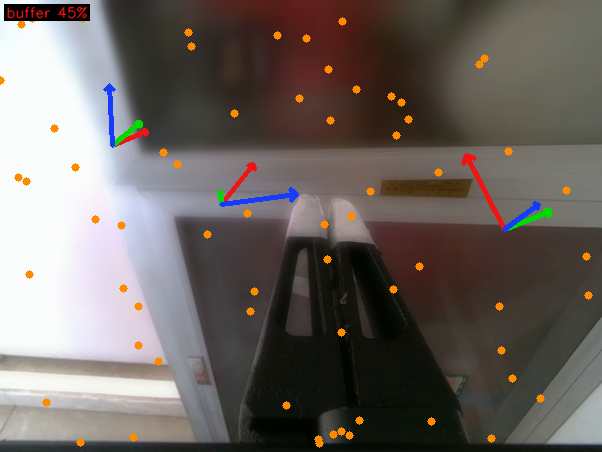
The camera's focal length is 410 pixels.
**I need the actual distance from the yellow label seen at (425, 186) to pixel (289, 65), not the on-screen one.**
Roughly 17.1 centimetres.

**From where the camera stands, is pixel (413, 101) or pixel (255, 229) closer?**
Pixel (413, 101).

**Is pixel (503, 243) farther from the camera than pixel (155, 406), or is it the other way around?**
Pixel (155, 406).

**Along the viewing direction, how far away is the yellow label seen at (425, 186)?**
Roughly 39.5 centimetres.

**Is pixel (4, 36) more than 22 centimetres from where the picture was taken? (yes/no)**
Yes.

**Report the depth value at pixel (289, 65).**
Roughly 33.8 centimetres.

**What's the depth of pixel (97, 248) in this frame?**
Roughly 78.2 centimetres.

